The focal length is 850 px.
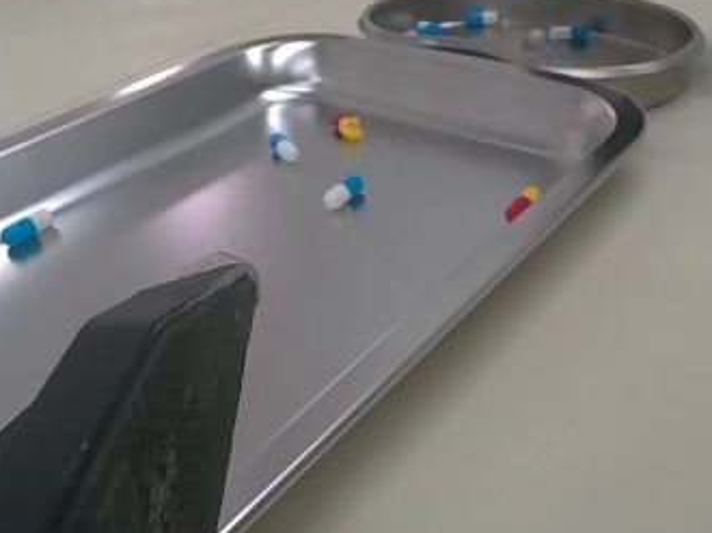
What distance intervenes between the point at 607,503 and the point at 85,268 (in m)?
0.186

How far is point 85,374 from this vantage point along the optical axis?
0.245ft

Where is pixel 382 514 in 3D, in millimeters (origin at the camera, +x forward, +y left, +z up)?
(194, -7, -55)

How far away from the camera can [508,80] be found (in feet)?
1.098

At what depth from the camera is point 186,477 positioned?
8.3 centimetres

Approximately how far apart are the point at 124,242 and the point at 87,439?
0.804ft

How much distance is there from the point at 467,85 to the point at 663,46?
0.113m

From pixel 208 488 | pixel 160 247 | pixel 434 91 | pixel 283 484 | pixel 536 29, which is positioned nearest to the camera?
pixel 208 488

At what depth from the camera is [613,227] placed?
0.275 m

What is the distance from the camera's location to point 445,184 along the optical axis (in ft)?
1.035

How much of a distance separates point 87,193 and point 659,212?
0.694 ft

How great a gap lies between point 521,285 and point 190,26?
0.320m

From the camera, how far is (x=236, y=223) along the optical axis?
12.15 inches

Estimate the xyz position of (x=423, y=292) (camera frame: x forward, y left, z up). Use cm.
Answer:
(26.0, -2.2, -0.8)

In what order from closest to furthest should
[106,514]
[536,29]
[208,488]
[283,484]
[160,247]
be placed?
1. [106,514]
2. [208,488]
3. [283,484]
4. [160,247]
5. [536,29]

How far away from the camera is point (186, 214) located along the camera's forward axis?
0.318 m

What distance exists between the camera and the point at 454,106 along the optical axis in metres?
0.349

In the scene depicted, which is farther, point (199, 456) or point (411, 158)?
point (411, 158)

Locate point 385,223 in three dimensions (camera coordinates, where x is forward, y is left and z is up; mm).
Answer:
(297, -11, 15)

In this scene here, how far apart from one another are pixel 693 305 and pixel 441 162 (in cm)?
12.3

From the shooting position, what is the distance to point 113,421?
6.9 centimetres

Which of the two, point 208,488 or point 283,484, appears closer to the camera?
point 208,488
